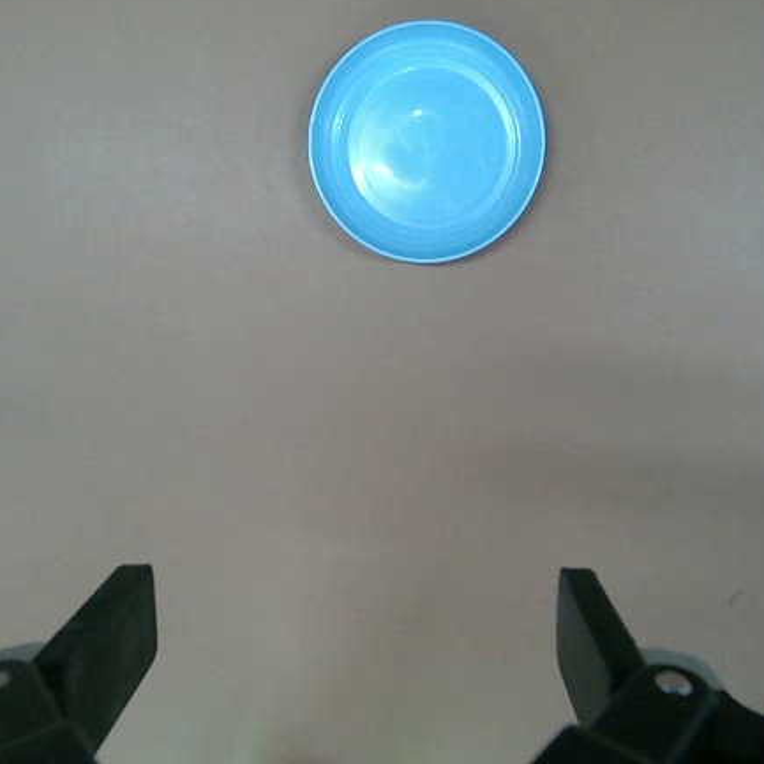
Do you know how wide the blue plate is?
[A] 20.2cm
[B] 38.9cm
[A] 20.2cm

What's the distance to the blue plate from the camera position?
[A] 36.9cm
[B] 59.4cm
[B] 59.4cm

